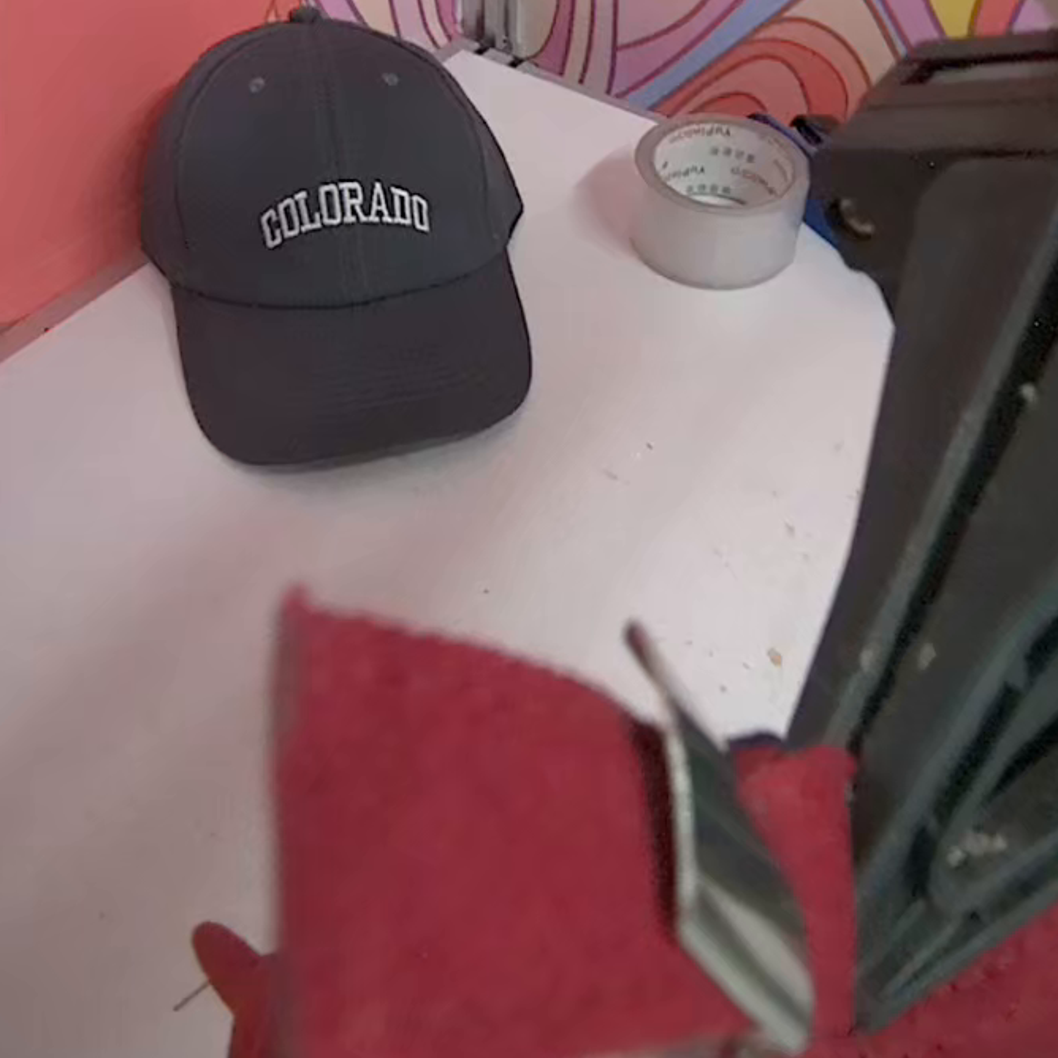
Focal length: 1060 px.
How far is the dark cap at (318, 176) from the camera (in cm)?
49.4
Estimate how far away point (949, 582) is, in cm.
9.8
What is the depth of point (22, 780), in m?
0.372
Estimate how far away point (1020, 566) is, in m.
0.094
